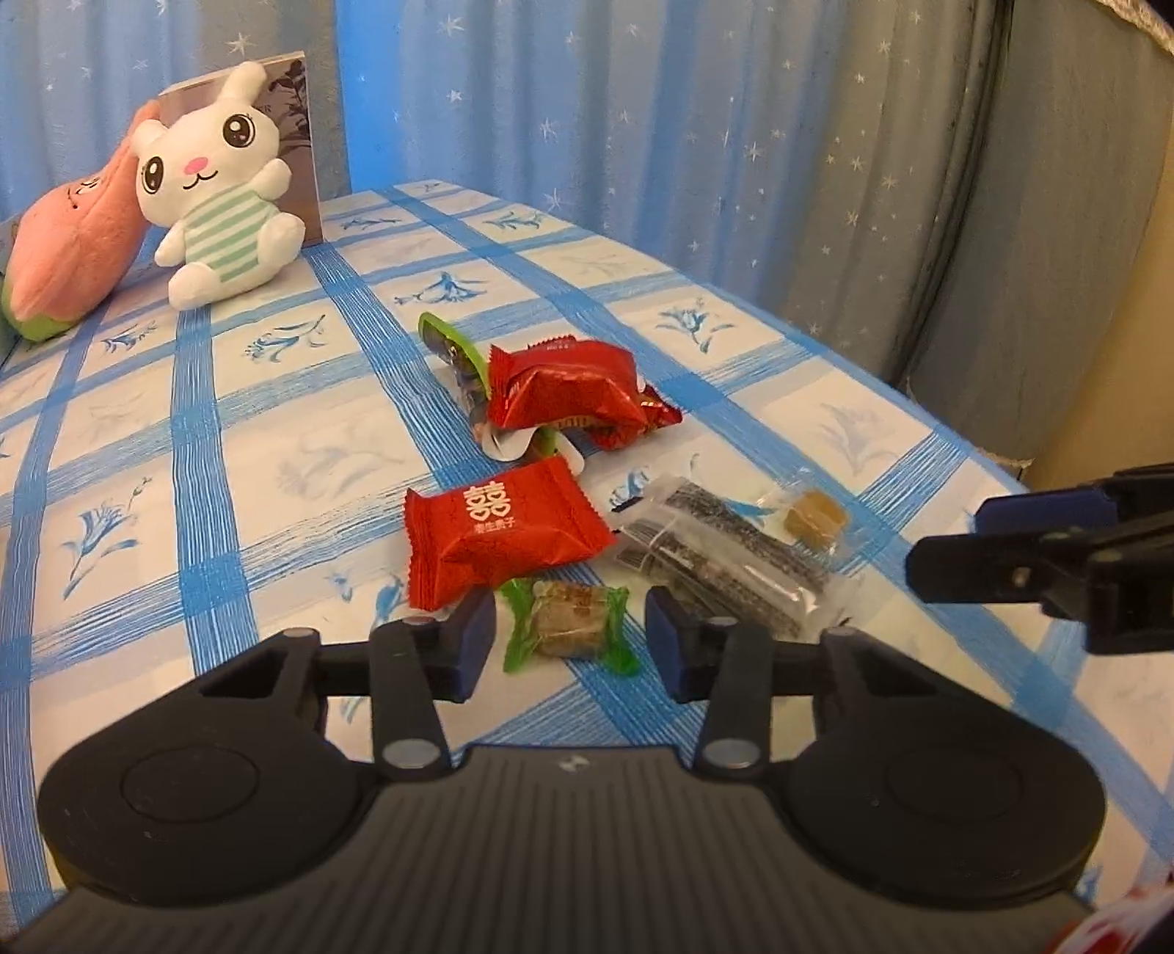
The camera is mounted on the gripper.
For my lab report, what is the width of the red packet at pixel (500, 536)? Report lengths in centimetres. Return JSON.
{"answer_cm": 3.3}
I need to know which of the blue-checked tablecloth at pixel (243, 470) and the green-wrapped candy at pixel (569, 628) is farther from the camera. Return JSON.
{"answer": "blue-checked tablecloth"}
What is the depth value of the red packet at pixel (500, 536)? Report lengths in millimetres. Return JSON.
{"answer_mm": 171}
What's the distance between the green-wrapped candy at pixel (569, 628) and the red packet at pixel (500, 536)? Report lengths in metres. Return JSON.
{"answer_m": 0.036}
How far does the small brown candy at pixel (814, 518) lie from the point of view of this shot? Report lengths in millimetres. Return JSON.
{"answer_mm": 201}
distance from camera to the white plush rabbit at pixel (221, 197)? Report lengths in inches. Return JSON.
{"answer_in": 11.9}
